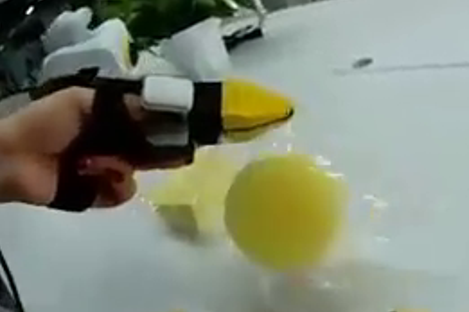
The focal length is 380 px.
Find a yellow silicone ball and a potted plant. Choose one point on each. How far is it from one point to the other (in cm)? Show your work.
Yellow silicone ball: at (284, 207), depth: about 23.1 cm
Potted plant: at (173, 4), depth: about 76.7 cm
Offset across the image: about 44.0 cm
Depth offset = 76.7 - 23.1 = 53.6 cm
Total distance = sqrt(offset across the image^2 + depth offset^2) = sqrt(44.0^2 + 53.6^2) = 69.3 cm
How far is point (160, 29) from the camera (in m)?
0.833
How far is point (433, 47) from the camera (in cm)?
58.2
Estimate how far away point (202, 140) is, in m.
0.260
